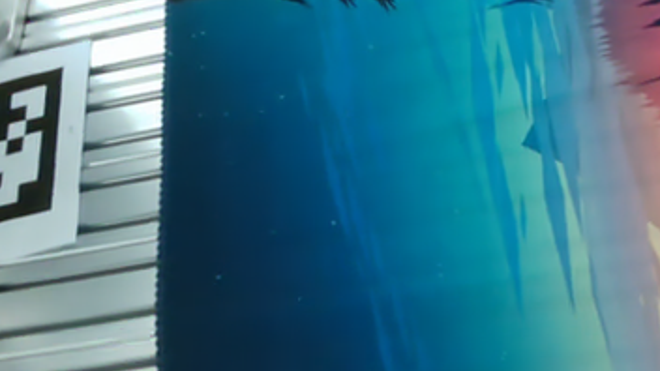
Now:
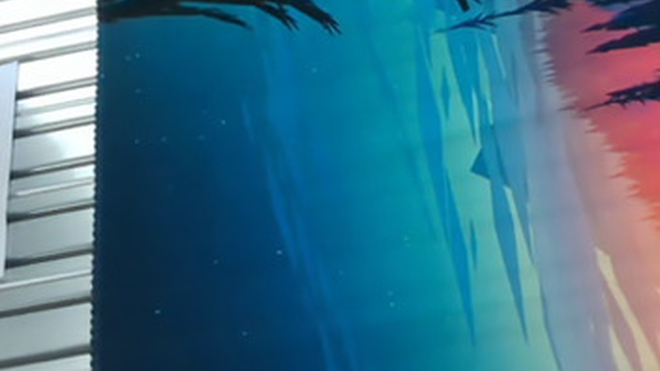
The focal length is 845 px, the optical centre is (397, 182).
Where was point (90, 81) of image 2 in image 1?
[159, 58]
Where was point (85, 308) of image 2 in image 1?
[151, 272]
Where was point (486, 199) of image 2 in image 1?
[537, 173]
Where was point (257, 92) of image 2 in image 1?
[316, 67]
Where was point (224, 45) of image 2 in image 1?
[284, 22]
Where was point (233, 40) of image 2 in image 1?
[293, 17]
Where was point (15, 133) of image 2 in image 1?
[89, 108]
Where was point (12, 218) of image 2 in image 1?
[84, 187]
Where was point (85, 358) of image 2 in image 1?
[151, 319]
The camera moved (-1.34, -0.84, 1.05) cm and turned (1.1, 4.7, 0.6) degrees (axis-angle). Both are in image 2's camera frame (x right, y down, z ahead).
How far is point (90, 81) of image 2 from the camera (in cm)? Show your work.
Same point in image 1: (159, 58)
Lens distortion: small
Without the rotation = (159, 58) rotated by (-1.1, -4.7, -0.6) degrees = (82, 74)
Parallax in x = 82 - 90 = -8 px, too small to triangulate
Estimated depth ~ 73.1 cm
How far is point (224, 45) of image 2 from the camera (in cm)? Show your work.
Same point in image 1: (284, 22)
Lens distortion: small
Without the rotation = (284, 22) rotated by (-1.1, -4.7, -0.6) degrees = (211, 38)
Parallax in x = 211 - 224 = -13 px
Pixels from centre = 211 - 397 = -186 px
Depth = (focal length * move right - pixels from centre * move ahead) / parallax = (845 * (-1.34) - (-186) * 1.05) / (-13) = (-1132.3 - (-195.3)) / (-13) = -937 / (-13) = 72.1 cm
